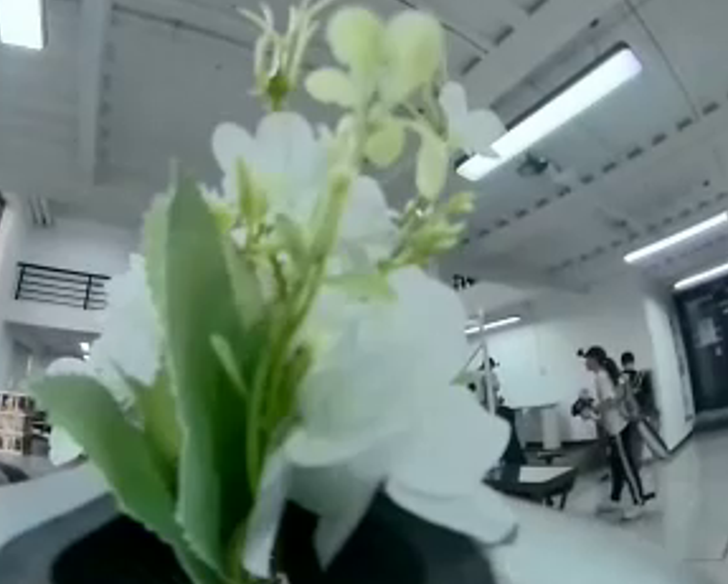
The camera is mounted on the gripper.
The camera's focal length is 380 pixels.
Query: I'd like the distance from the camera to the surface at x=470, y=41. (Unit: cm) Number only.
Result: 189.3
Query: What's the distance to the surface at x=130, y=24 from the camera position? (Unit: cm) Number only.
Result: 137.3
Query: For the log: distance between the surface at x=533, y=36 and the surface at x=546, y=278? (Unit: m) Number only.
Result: 4.303
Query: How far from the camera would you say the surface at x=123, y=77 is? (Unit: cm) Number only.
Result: 167.0
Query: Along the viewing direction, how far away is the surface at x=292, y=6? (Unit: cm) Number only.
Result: 152.7
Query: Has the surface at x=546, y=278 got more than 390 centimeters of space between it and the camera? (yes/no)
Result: Yes.
